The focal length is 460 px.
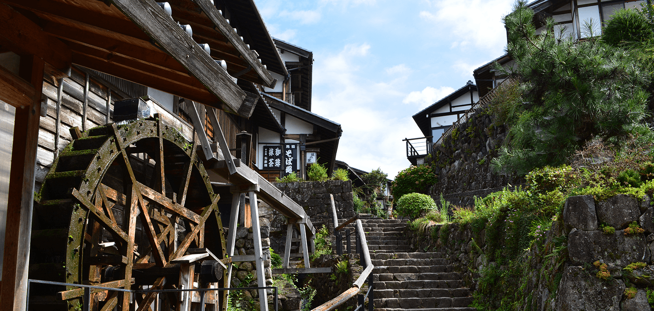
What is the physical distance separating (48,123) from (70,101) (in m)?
0.42

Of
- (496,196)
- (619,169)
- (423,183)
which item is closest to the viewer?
(619,169)

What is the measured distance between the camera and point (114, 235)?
507 centimetres

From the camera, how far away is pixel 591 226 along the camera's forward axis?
497cm

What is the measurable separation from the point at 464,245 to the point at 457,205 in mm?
8449

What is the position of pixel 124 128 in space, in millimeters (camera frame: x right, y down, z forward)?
(-2330, -309, 5355)

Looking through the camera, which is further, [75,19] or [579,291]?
[579,291]

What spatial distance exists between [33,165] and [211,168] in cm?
419

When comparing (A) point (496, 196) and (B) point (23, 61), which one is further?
(A) point (496, 196)

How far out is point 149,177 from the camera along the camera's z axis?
696cm

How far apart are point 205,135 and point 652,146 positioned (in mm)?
6359

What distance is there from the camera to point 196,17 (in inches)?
232

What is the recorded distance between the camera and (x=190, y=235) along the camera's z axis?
6.42 m

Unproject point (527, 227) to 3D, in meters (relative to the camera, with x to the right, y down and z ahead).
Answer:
(2.77, 0.99, 6.40)

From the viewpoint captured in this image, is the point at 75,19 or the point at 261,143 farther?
the point at 261,143

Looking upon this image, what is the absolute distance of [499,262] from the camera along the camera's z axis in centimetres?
700

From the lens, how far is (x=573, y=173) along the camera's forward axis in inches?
246

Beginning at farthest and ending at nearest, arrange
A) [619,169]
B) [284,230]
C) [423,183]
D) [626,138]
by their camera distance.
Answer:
[423,183] → [284,230] → [626,138] → [619,169]

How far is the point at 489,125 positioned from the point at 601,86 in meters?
10.4

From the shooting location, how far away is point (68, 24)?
3.08 meters

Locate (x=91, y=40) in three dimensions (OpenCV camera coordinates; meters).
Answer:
(-1.59, -0.78, 3.14)

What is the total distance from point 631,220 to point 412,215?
25.5 ft

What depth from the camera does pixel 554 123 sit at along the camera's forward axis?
7.59m
